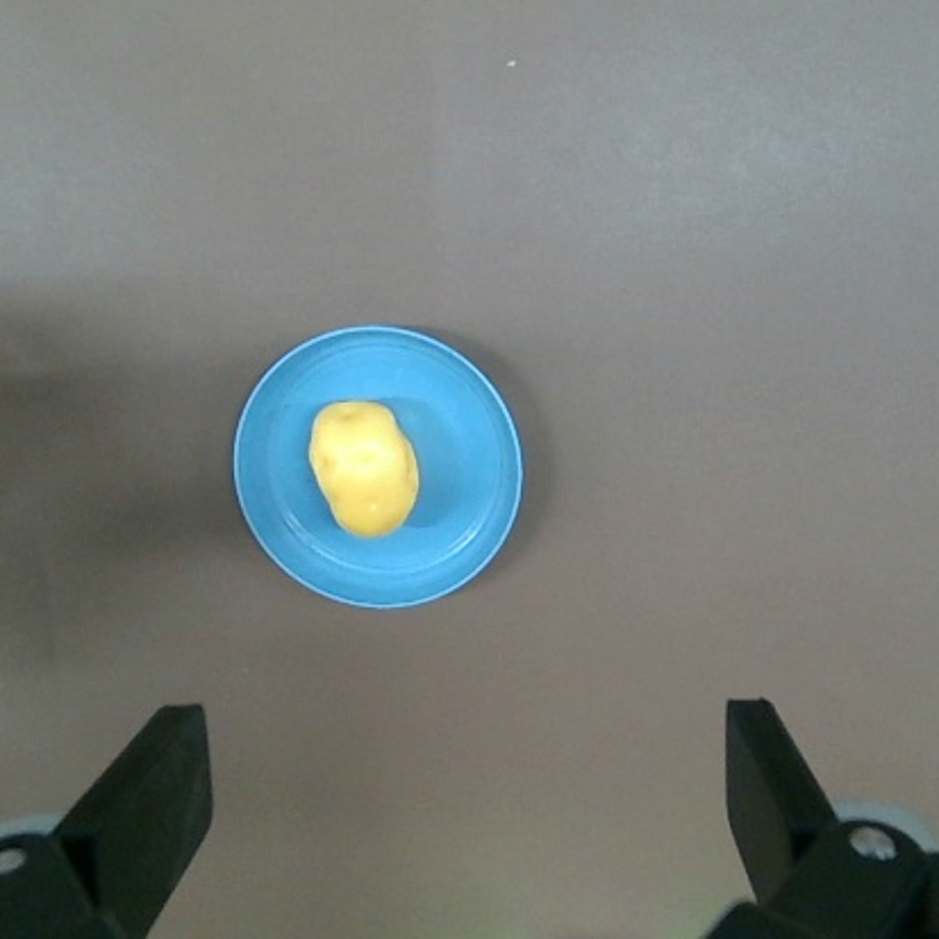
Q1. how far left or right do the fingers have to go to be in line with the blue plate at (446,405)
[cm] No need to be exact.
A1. left: 4 cm

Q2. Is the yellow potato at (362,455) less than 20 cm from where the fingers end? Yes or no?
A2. no

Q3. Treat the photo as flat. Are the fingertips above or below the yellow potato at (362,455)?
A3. below

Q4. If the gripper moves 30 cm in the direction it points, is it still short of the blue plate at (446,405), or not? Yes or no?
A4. yes

